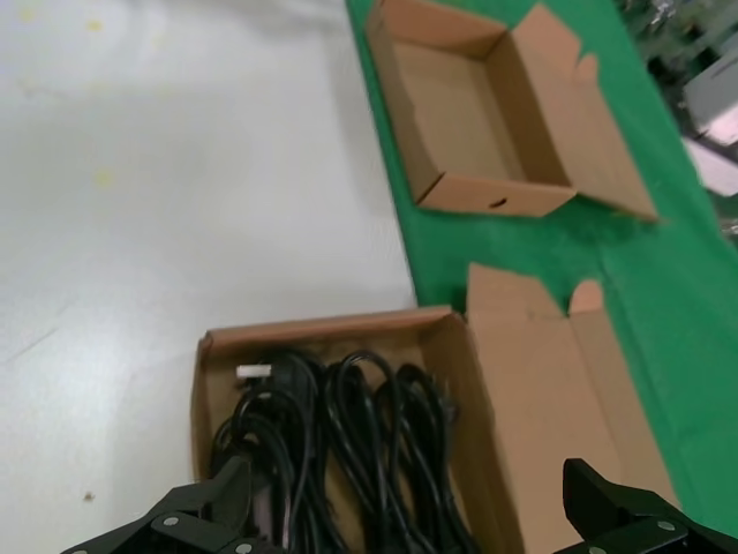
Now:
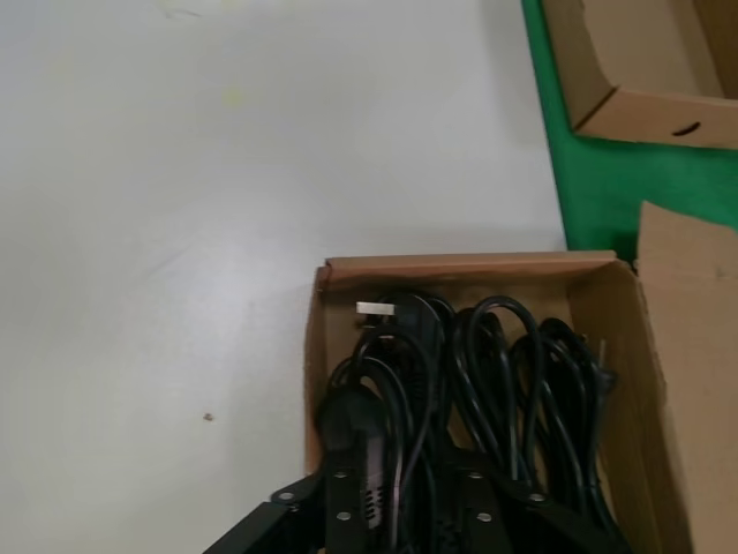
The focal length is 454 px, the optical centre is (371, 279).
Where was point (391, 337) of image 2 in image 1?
[269, 395]
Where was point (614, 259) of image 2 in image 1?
[450, 311]
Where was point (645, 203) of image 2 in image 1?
[471, 264]
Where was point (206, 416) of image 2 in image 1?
[87, 495]
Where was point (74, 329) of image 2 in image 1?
out of view
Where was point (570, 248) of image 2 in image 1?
[418, 302]
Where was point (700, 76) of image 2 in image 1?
[507, 159]
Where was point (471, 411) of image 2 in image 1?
[344, 453]
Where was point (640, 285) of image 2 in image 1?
[470, 332]
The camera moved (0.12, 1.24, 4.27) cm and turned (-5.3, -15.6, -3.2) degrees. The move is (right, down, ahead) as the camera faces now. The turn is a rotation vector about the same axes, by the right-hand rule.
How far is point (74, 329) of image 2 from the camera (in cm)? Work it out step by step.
Match in image 1: out of view, so can't triangulate
Depth by eye ≈ 25.8 cm
